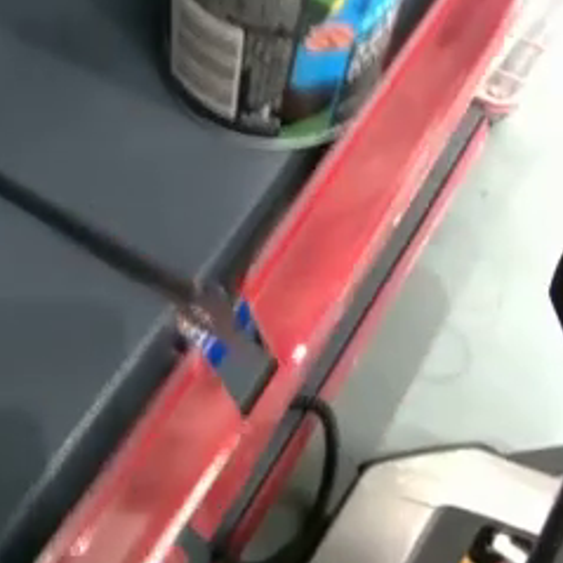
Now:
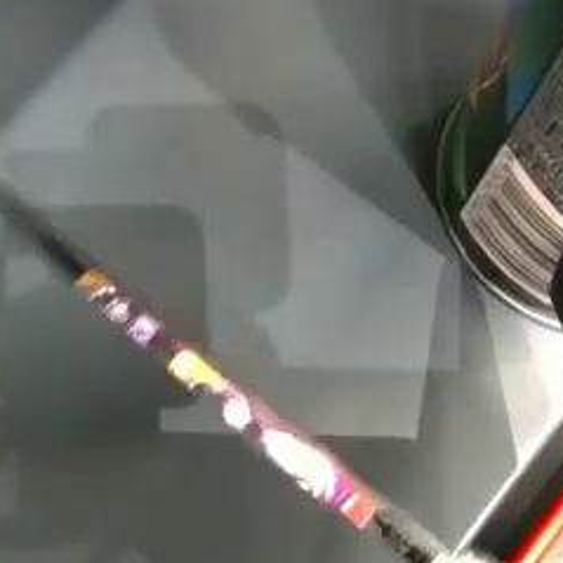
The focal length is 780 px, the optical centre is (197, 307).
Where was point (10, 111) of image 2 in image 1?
out of view
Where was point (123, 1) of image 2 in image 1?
out of view
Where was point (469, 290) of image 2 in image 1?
[194, 122]
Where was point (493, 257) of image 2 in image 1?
[201, 85]
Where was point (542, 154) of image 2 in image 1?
out of view
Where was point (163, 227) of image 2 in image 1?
out of view
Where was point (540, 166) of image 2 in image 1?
out of view
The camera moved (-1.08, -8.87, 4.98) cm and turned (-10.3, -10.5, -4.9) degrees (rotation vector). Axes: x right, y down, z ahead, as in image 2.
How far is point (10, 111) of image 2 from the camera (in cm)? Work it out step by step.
In image 1: out of view, so can't triangulate
Estimated depth ≈ 18.6 cm
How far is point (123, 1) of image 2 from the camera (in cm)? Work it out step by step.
In image 1: out of view, so can't triangulate
Estimated depth ≈ 18.9 cm
